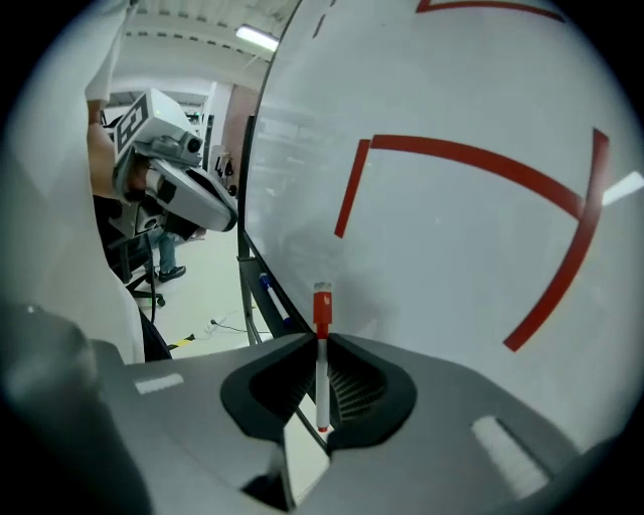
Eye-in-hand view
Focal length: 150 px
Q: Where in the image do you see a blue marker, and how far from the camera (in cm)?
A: (272, 295), 23.3 cm
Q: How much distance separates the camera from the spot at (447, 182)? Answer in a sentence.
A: The distance from the camera to the spot at (447, 182) comes out to 6.2 cm.
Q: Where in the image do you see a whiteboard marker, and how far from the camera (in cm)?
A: (322, 332), 11.2 cm
